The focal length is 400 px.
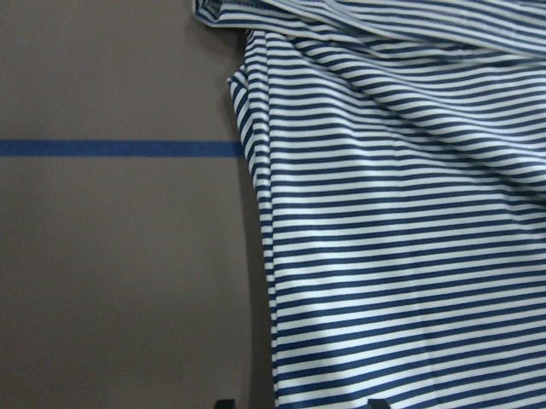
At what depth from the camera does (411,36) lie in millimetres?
257

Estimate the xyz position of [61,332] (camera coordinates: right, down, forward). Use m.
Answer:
(-0.105, 0.063, 0.196)

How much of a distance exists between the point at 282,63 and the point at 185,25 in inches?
2.55

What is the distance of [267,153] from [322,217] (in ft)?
0.157

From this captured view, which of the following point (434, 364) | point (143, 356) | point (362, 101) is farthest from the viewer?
point (362, 101)

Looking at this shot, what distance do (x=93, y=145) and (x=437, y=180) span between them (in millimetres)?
203

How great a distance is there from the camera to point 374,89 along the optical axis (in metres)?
0.245

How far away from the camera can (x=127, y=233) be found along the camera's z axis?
0.692ft

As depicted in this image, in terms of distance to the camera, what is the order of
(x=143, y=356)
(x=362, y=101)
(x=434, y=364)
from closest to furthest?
(x=143, y=356), (x=434, y=364), (x=362, y=101)

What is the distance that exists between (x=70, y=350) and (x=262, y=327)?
9.5 centimetres

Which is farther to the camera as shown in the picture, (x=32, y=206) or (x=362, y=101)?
(x=362, y=101)

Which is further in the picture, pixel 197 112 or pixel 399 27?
pixel 399 27

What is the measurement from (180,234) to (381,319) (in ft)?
0.392

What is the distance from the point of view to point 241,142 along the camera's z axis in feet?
0.757

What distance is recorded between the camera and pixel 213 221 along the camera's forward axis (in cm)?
21.7

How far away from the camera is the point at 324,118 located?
235mm

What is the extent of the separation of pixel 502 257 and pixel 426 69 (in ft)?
0.420

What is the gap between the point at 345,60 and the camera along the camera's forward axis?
0.808 ft

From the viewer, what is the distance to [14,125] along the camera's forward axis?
0.217 meters

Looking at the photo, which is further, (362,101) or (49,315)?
(362,101)

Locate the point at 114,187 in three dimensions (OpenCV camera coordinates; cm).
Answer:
(-8.6, -1.0, 21.6)

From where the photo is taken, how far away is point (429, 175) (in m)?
0.243

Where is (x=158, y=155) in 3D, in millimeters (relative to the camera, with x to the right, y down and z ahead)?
(-65, -29, 224)
